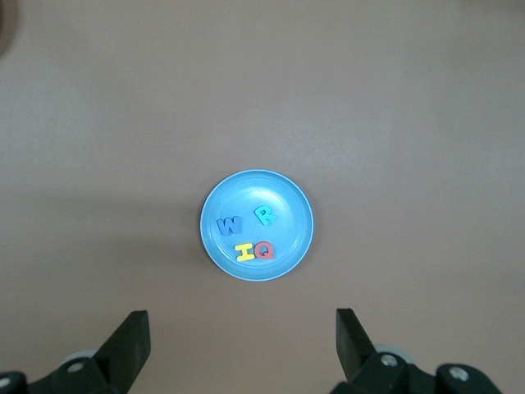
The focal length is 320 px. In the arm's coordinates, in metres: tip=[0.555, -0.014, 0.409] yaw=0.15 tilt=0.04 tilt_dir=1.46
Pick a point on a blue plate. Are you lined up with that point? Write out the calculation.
Blue plate: at (295, 198)
Going straight down, the gripper lands at: (253, 214)
Error right in the image ~ 0.075 m
Error up in the image ~ 0.030 m
Image right, in the arm's axes = (cos(yaw), sin(yaw)) = (cos(0.15), sin(0.15)) = (0.989, 0.149)
Image up, in the arm's axes = (-sin(yaw), cos(yaw)) = (-0.149, 0.989)
Move = error right * image right + error up * image up = 0.075 * (0.989, 0.149) + 0.030 * (-0.149, 0.989) = (0.070, 0.041) m
Goal = tip + move = (0.555, -0.014) + (0.070, 0.041) = (0.625, 0.027) m
Length of the move = sqrt(0.070**2 + 0.041**2) = 0.081 m
Lined up (within 0.02 m)? 0.081 >= 0.02, so no
